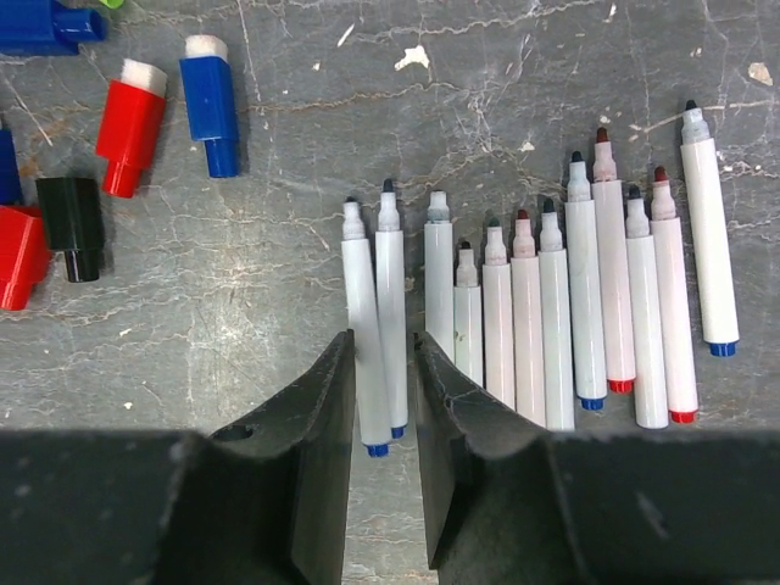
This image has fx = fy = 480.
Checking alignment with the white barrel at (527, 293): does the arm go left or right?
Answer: Easy: right.
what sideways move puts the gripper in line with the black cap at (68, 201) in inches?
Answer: About 3.8 in to the left, I think.
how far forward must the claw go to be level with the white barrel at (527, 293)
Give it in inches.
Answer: The white barrel at (527, 293): 0.7 in.
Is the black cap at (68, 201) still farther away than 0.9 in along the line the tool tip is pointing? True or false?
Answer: true
